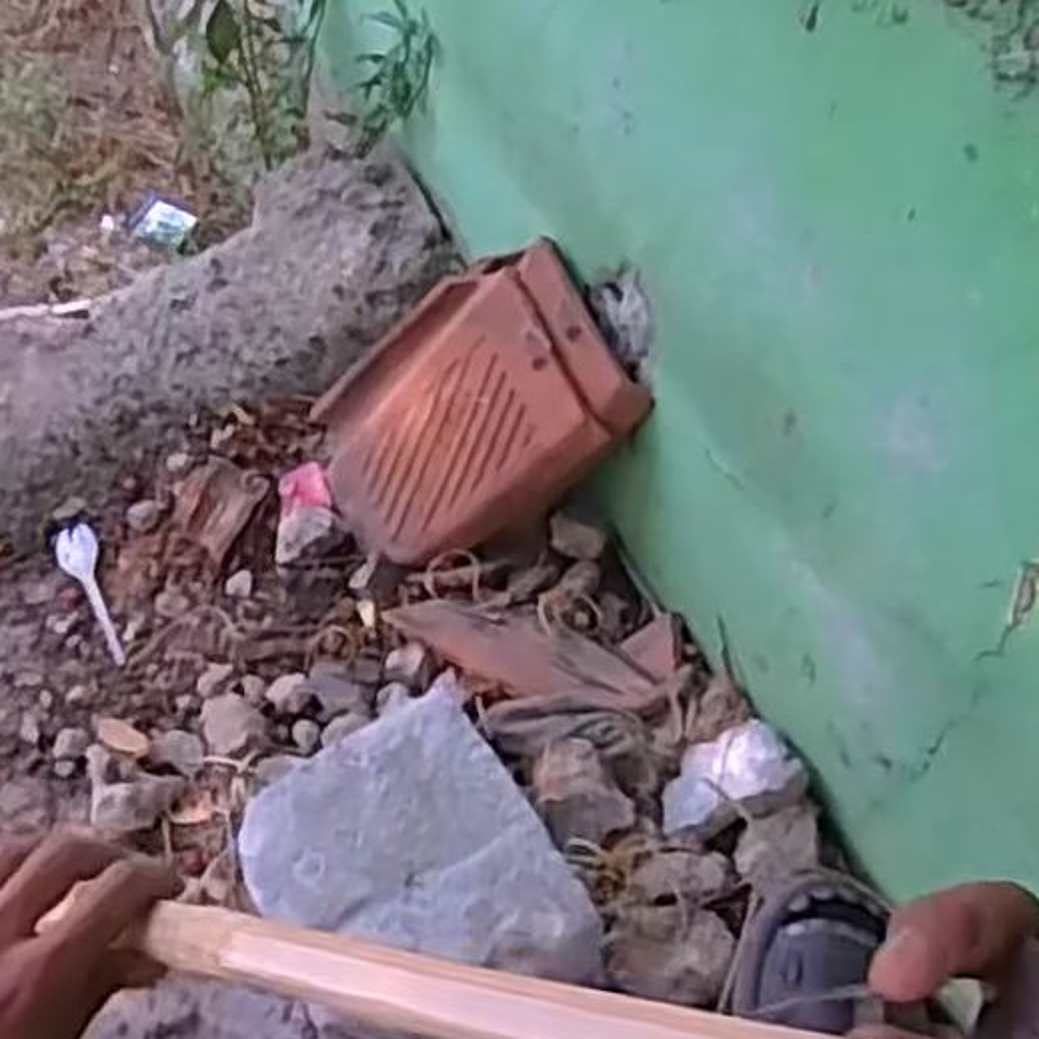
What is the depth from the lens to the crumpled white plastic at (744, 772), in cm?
99.6
